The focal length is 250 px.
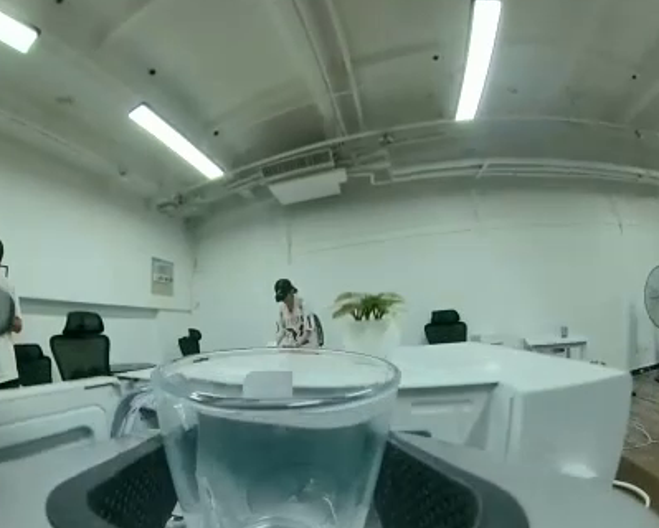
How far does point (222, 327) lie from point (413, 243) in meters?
3.399

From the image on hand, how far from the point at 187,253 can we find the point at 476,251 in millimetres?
4792

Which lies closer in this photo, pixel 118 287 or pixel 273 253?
pixel 118 287

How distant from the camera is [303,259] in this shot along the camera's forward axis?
3.967 metres

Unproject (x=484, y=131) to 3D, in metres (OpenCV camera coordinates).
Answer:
(2.366, -2.051, 3.524)

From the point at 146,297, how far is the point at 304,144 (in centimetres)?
334.9

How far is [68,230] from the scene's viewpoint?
6.893 ft

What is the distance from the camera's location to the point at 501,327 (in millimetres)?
3091

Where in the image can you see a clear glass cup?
[274, 466]

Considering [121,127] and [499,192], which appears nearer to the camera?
[121,127]

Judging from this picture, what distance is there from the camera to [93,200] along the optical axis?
249.5 centimetres

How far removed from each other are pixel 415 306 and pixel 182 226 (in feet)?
13.867

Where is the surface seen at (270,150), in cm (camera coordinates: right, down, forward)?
(-83.1, -171.8, 363.5)

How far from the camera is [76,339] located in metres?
1.363

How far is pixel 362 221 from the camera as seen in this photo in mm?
3873

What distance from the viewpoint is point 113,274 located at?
105.37 inches

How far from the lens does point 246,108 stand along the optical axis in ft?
9.242
